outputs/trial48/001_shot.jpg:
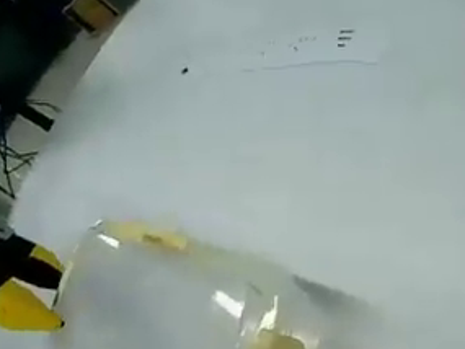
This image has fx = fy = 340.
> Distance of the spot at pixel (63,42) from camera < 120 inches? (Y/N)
N
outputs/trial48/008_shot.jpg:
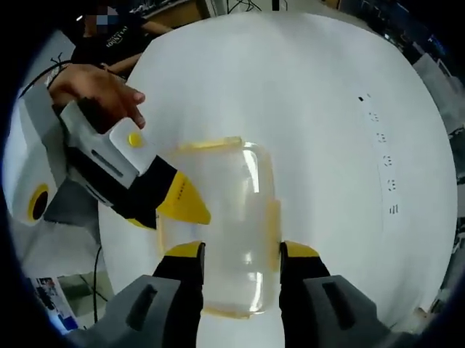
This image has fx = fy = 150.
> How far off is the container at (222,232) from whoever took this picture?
7.7 inches
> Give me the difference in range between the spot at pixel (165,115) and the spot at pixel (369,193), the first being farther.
3.1 inches
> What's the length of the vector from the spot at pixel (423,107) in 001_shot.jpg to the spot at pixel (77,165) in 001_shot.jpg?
18.9 inches
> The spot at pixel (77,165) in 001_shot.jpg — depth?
20.0 inches
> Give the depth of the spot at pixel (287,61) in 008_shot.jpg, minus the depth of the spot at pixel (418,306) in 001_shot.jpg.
3.3 inches
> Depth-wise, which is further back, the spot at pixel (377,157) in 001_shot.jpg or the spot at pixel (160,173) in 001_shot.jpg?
the spot at pixel (160,173) in 001_shot.jpg
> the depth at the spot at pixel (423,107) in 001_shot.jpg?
8.1 inches
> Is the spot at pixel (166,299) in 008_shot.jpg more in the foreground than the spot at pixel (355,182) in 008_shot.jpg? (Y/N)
Y
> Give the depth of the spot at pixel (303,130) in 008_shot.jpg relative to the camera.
8.0 inches
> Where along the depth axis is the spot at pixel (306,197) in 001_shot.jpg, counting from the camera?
8.9 inches
